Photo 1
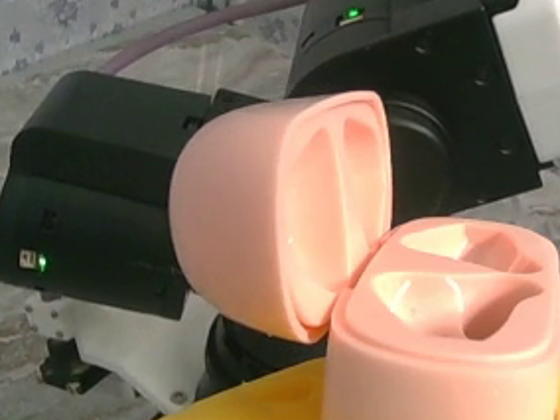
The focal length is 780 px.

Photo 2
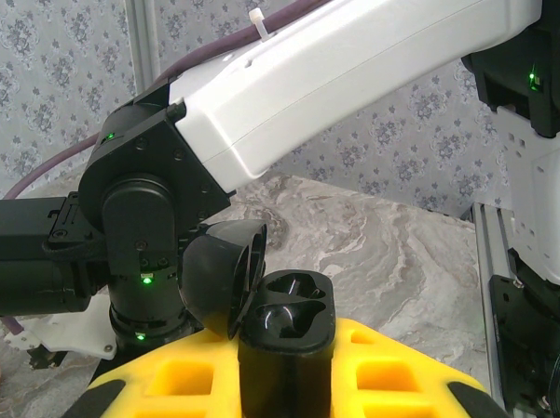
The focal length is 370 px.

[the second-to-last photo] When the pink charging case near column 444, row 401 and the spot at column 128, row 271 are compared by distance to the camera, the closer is the pink charging case near column 444, row 401.
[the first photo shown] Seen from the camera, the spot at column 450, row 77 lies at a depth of 0.170m.
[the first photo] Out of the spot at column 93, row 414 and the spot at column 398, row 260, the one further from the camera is the spot at column 93, row 414.
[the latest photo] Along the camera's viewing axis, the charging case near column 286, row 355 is 0.062m out.
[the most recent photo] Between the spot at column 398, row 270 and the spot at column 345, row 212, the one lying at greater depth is the spot at column 345, row 212.
